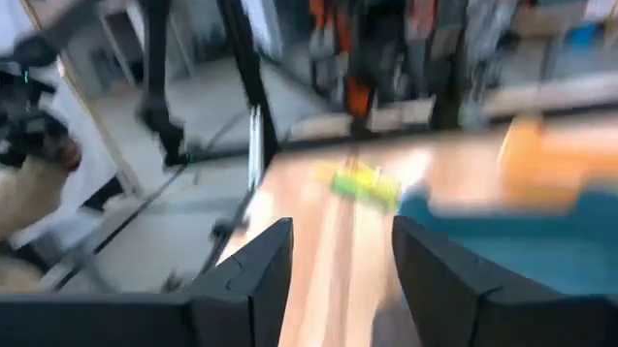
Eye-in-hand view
Input: Does the point at (591,157) fall at a range of less than 3 feet from the camera? Return a boolean.
Output: True
Input: The point at (138,191) to the point at (198,72), how far?
Output: Roughly 11.8 feet
Input: Can you tell me whether the point at (138,191) or the point at (198,72) is closer to the camera?
Output: The point at (138,191)
